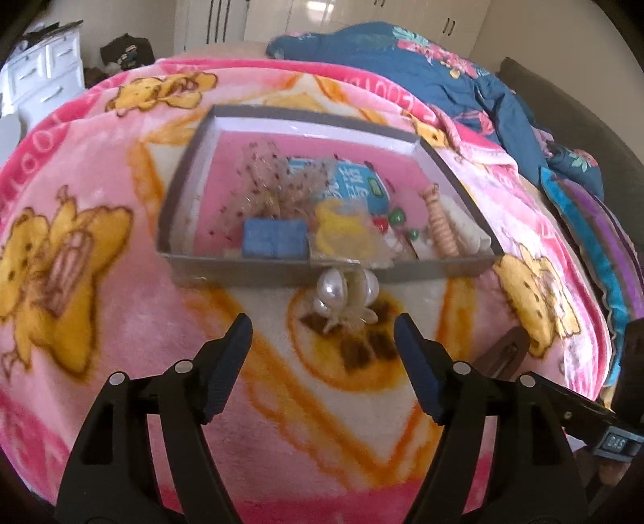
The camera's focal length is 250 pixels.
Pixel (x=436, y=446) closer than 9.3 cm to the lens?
No

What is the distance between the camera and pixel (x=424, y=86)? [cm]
43.4 cm

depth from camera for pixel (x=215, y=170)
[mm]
226 mm

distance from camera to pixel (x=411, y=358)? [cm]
9.0 cm

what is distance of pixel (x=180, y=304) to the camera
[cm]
14.3 cm

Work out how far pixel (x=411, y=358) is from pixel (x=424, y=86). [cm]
58.7 cm

